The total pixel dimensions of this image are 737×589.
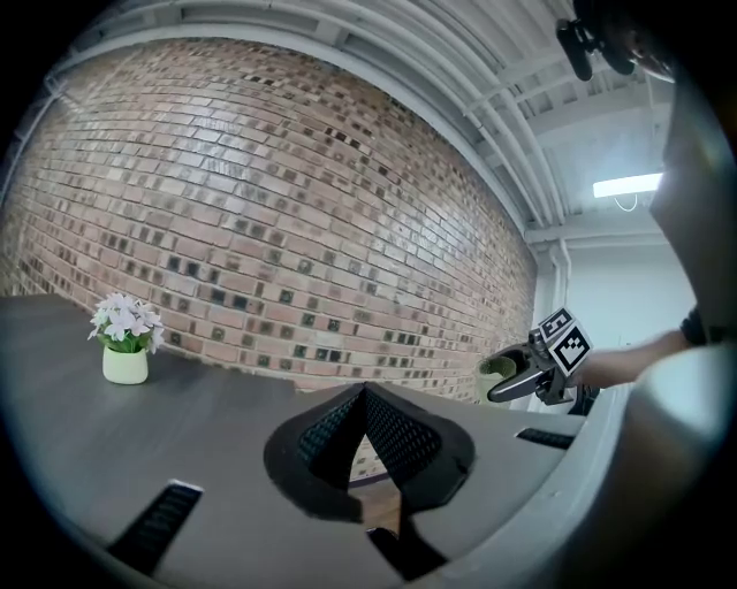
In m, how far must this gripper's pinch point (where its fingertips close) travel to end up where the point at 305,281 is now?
0.543

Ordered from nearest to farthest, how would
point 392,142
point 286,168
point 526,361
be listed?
point 526,361 < point 286,168 < point 392,142

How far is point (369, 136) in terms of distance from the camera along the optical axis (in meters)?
0.676

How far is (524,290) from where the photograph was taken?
1.751 meters

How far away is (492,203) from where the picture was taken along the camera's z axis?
125.7 centimetres

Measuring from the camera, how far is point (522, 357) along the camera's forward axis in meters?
0.253

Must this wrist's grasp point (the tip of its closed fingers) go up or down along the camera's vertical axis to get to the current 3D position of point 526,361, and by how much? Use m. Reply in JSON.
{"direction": "down", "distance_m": 0.072}

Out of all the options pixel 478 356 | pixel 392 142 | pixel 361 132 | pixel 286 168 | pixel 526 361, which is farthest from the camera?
pixel 478 356

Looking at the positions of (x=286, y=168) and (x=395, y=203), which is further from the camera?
(x=395, y=203)

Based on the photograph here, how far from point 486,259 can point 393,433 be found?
1456 millimetres

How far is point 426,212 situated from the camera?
85.5cm

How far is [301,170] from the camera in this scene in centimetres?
55.3

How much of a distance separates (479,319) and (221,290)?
148.3 centimetres

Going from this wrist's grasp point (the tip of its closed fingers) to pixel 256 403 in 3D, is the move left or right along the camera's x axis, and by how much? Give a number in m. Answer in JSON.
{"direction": "left", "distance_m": 0.318}

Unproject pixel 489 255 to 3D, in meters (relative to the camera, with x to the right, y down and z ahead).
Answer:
(0.957, -0.293, 1.210)

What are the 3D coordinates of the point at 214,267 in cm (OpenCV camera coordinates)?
(-49.7, -8.1, 44.6)

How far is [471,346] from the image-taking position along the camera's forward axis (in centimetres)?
112.6

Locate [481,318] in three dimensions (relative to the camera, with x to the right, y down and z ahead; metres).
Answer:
(0.848, 0.193, 1.176)

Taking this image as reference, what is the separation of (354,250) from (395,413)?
2.108ft

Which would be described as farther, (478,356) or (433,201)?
(478,356)

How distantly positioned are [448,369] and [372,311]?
0.707m

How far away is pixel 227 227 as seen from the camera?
1.495ft

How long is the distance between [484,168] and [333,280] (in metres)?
1.694

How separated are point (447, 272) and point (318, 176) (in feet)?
2.654

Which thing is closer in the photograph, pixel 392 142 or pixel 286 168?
pixel 286 168

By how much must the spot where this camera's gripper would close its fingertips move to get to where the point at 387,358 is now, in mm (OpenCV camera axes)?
(74, 251, 661)

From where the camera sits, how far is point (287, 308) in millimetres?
564
